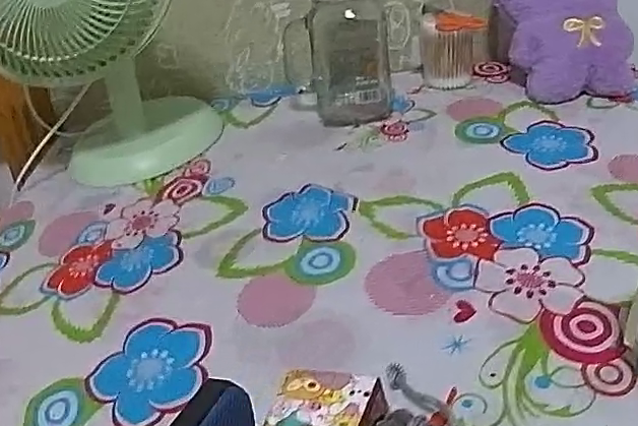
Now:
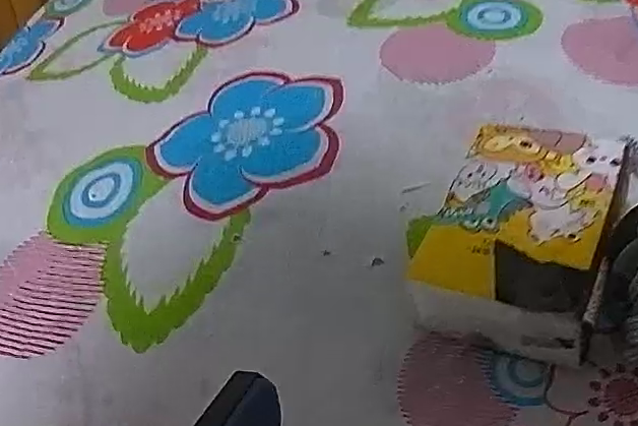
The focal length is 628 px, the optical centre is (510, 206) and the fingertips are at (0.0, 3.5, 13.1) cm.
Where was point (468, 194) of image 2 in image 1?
[274, 421]
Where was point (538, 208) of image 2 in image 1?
out of view
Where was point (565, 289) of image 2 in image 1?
out of view
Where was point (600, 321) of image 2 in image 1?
out of view
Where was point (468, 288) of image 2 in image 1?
out of view
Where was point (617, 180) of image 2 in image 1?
[366, 406]
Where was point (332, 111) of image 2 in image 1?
[204, 352]
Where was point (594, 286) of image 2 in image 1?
out of view
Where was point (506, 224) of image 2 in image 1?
out of view
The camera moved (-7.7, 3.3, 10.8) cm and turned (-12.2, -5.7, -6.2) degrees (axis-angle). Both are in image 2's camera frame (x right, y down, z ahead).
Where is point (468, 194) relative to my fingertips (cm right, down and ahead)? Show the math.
Same point in image 1: (274, 421)
Lens distortion: too large to triangulate
Depth by eye ≈ 17.9 cm
Right of the camera = (x - centre x) · depth / focal length = (468 - 510) · 17.9 / 628 = -1.2 cm
Down from the camera = (y - centre y) · depth / focal length = (194 - 206) · 17.9 / 628 = -0.3 cm
From the fingertips = (right, down, depth) - fingertips = (-1.2, -0.3, 17.9) - (0.0, 3.5, 13.1) = (-1.2, -3.8, 4.8) cm
Would the fingertips close on that exact spot? no
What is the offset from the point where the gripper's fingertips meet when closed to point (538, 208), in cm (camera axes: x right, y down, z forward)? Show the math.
Same point in image 1: out of view, so can't triangulate
Depth by eye ≈ 17.7 cm
Right of the camera = (x - centre x) · depth / focal length = (538 - 510) · 17.7 / 628 = 0.8 cm
Down from the camera = (y - centre y) · depth / focal length = (208 - 206) · 17.7 / 628 = 0.1 cm
From the fingertips = (right, down, depth) - fingertips = (0.8, 0.1, 17.7) - (0.0, 3.5, 13.1) = (0.8, -3.4, 4.6) cm
Would the fingertips close on that exact spot? no
